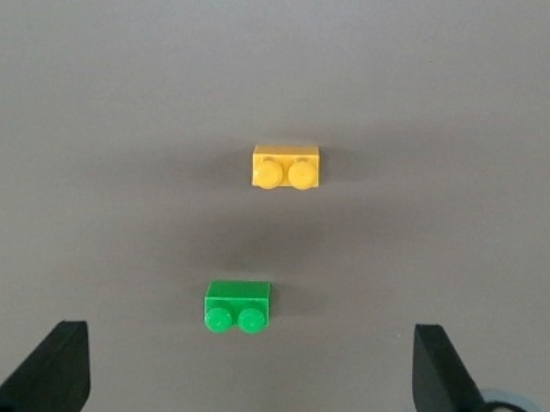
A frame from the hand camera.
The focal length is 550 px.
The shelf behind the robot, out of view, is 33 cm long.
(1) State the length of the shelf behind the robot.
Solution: The shelf behind the robot is 33 cm long.
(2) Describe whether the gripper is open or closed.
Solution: Open
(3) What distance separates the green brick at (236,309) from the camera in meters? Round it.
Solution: 0.53 m
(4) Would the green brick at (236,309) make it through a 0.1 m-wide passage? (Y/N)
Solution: Y
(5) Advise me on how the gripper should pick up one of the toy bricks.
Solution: Center the open fingers over the brick and close them gently on two opposite sides.
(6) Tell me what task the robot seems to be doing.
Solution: Picking up or stacking toy bricks
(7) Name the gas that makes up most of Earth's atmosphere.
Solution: Nitrogen makes up most of Earth's atmosphere.
